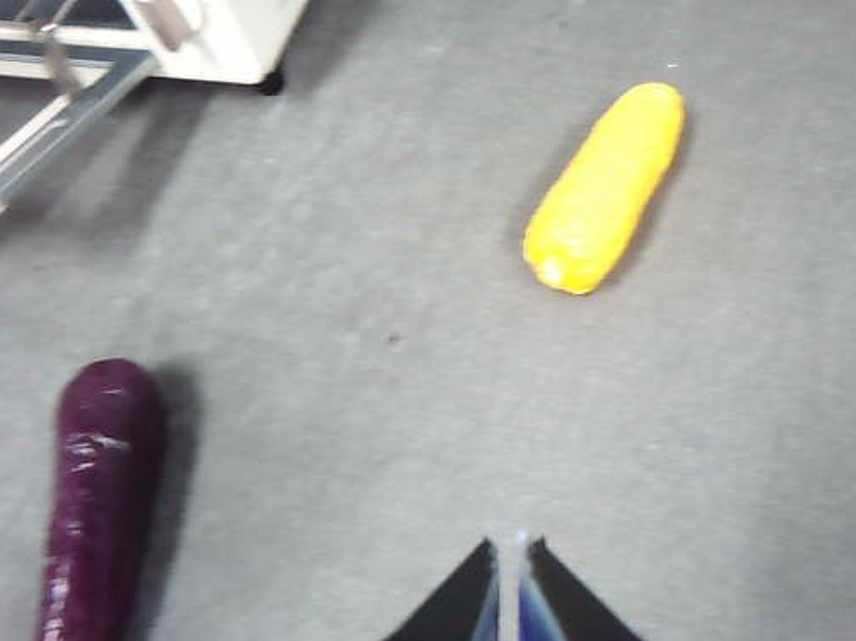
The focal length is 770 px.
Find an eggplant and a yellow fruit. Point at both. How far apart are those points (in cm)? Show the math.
Eggplant: at (111, 414), depth ~ 33.4 cm
Yellow fruit: at (585, 221), depth ~ 35.2 cm
Difference across the image ~ 22.4 cm
Depth difference = 35.2 - 33.4 = 1.8 cm
Total distance = sqrt(difference across the image**2 + depth difference**2) = sqrt(22.4**2 + 1.8**2) = 22.5 cm
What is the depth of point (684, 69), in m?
0.440
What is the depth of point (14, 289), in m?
0.425
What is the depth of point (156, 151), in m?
0.460
